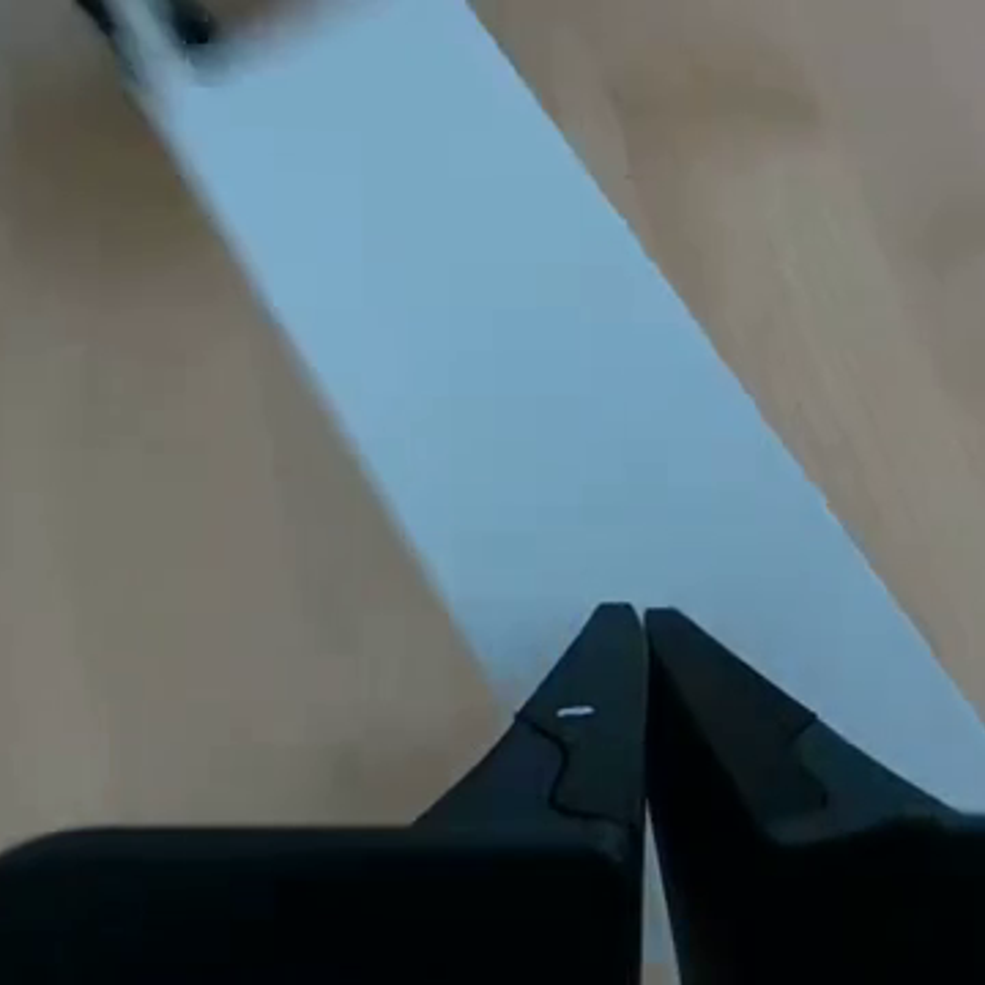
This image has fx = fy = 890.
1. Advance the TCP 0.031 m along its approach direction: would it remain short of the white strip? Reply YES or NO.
YES
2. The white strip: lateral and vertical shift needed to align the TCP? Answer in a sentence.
Shift 0.019 m left and 0.033 m up.
